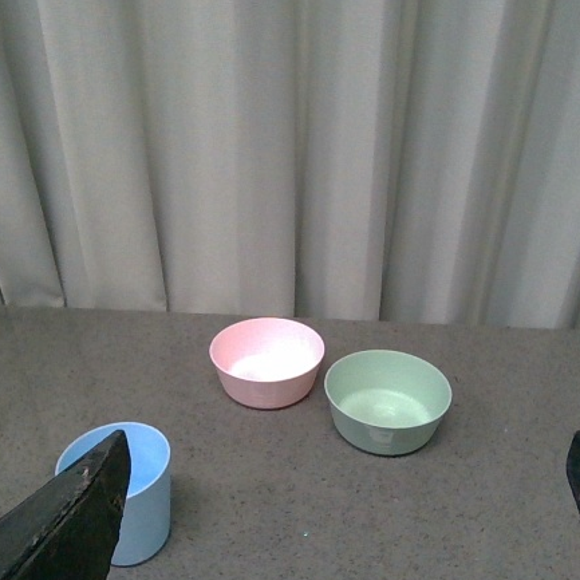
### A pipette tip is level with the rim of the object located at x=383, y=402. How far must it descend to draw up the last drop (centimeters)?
approx. 4.3 cm

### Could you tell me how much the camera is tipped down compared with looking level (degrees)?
approx. 27°

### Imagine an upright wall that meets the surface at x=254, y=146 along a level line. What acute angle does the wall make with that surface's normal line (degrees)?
approx. 88°

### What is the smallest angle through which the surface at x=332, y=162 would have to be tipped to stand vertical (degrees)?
approx. 2°

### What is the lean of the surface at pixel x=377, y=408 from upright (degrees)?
approx. 84°

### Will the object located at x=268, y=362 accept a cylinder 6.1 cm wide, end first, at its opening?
yes

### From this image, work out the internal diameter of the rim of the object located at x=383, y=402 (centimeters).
approx. 11.2 cm

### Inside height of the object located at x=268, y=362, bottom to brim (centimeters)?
approx. 4.5 cm

